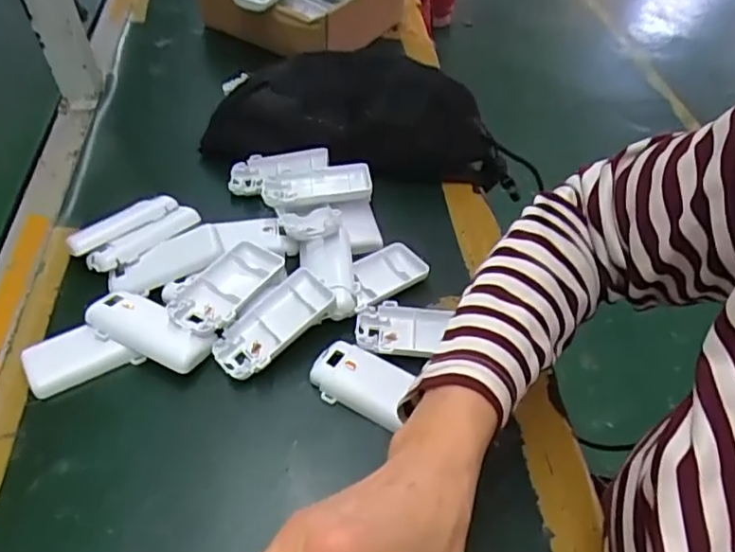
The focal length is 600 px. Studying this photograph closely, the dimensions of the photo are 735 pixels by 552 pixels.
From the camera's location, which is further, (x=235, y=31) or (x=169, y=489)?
(x=235, y=31)

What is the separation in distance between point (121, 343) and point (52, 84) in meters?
0.402

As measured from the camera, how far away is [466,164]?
2.042 feet

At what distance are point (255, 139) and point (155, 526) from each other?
0.383 m

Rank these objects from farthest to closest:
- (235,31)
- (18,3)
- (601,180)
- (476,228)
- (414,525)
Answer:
1. (235,31)
2. (18,3)
3. (476,228)
4. (601,180)
5. (414,525)

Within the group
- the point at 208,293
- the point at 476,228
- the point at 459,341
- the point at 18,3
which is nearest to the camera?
the point at 459,341

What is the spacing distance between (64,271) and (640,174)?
1.445 ft

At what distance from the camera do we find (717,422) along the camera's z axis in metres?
0.248

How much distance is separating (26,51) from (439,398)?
2.037 ft

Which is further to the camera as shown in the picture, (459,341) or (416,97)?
(416,97)

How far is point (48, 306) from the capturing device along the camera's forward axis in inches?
18.81

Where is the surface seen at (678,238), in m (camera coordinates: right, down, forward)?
(0.157, -0.019, 0.303)

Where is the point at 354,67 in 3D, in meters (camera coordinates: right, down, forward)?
(-0.013, -0.207, 0.615)

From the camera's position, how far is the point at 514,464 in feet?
1.263

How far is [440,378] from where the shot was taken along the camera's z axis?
0.297 metres

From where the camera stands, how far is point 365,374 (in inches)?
16.50

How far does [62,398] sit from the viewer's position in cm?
41.2

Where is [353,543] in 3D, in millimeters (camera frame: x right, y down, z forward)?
(-5, 99, 214)

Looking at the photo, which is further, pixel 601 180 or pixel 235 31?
pixel 235 31

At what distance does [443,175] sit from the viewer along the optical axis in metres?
0.620

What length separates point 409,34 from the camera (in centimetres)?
89.7

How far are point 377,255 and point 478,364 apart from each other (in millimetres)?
236

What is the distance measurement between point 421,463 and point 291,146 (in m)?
0.419
